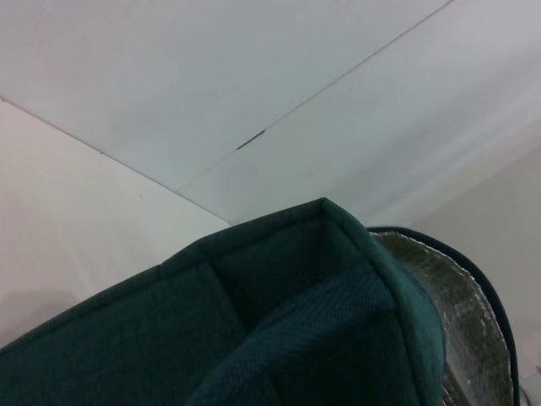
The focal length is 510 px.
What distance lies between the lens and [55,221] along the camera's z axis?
37.3 cm

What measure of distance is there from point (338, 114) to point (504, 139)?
2.290 ft

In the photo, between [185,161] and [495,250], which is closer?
[185,161]

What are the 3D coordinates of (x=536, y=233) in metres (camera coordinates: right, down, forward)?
(0.770, 0.079, 1.479)

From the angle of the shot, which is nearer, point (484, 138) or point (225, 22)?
point (225, 22)

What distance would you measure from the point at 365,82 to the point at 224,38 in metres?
0.260

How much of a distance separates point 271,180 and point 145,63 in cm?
37.3

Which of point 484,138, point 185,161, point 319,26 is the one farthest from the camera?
point 484,138

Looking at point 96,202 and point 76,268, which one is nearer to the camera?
point 76,268

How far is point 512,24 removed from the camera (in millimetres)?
722

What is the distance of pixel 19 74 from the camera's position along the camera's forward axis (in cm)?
39.7

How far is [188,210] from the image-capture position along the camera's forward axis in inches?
27.05

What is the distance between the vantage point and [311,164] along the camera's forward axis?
2.669 ft

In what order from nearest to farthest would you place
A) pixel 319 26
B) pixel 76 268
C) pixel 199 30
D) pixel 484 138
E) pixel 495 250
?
pixel 76 268 → pixel 199 30 → pixel 319 26 → pixel 484 138 → pixel 495 250

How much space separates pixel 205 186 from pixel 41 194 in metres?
0.338

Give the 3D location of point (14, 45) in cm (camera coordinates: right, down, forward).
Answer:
(-17.9, -11.5, 37.2)

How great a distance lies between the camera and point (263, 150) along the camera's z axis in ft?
2.285

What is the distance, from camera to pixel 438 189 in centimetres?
136.2

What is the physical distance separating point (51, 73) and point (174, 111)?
0.459 ft

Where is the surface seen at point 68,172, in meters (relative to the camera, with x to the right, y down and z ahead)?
(-0.166, -0.027, 0.437)

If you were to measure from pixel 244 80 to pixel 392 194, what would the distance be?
0.730 m

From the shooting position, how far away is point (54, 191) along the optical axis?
1.304 ft

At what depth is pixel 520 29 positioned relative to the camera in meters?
0.748
